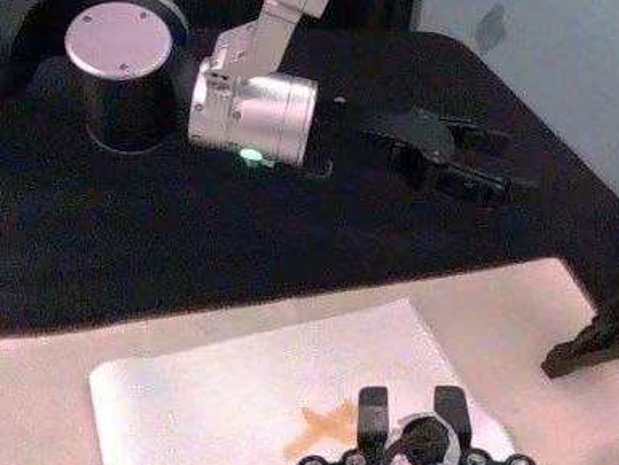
From the viewpoint of this shot, is the surface at column 243, row 237 under 1 meter away? Write 1 for yes and 0 for no.
Answer: 1
how about the surface at column 444, row 456, is it farther than 0.06 meters from the camera
Write 1 for yes and 0 for no.
Answer: 1
Between the surface at column 184, row 106 and the surface at column 224, row 161, what's closest to the camera?
Answer: surface at column 184, row 106
How far is the surface at column 63, row 156 from me, looking through this camera, in m? Number only.
Answer: 0.570
